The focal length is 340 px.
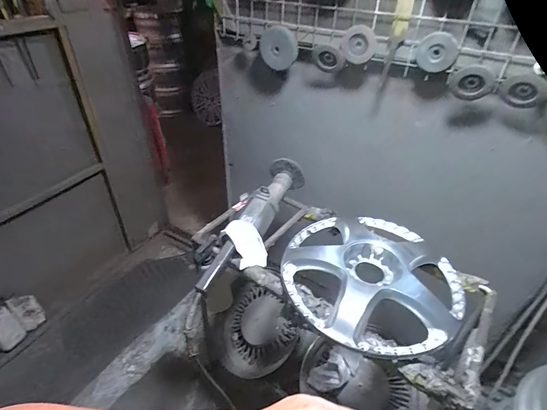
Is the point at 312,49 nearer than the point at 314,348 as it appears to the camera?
Yes

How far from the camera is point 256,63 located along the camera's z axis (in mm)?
1129

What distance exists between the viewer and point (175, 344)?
1.411 m

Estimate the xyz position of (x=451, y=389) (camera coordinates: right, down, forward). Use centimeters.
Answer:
(33.6, 34.8, 63.2)

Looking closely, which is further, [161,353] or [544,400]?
[161,353]

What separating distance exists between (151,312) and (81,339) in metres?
0.306

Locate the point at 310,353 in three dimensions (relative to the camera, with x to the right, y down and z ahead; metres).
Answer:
(0.119, 0.481, 1.090)

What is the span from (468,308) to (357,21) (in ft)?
2.708

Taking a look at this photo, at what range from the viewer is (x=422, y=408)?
3.262ft

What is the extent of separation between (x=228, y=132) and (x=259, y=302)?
0.652m

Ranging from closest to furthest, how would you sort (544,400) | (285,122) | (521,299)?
(544,400) < (521,299) < (285,122)

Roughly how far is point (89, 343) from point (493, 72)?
5.712ft

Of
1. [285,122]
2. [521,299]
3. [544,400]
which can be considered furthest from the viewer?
[285,122]

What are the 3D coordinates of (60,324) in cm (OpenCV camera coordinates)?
(-92.1, 51.4, 144.8)

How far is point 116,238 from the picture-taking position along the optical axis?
5.687 ft

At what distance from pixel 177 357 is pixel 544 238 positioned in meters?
1.314

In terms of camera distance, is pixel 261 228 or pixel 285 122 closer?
pixel 261 228

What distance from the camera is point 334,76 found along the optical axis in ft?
3.334

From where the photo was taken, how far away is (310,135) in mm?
1314

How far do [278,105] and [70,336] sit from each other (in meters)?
1.310

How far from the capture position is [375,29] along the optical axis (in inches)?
33.96

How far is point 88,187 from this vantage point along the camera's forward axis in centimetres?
150.5

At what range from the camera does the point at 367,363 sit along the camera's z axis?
1.039 m
